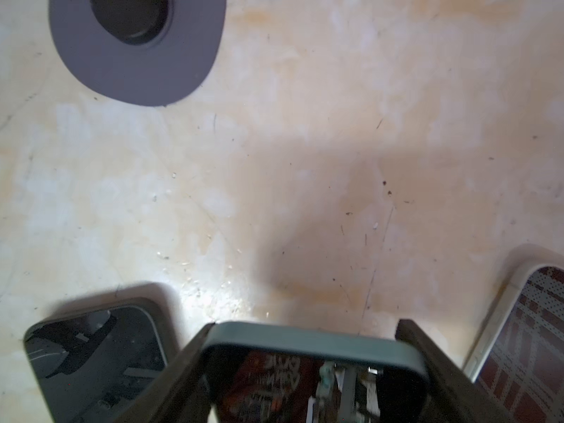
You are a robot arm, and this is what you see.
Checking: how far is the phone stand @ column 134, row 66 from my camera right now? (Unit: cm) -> 12.3 cm
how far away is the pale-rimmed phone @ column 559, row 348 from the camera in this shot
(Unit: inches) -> 4.1 in
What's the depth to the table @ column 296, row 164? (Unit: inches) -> 4.7 in
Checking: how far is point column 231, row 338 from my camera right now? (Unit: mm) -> 73 mm
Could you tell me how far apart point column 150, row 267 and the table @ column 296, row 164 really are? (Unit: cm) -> 9.3 cm
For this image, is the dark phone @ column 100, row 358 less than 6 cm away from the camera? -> nope
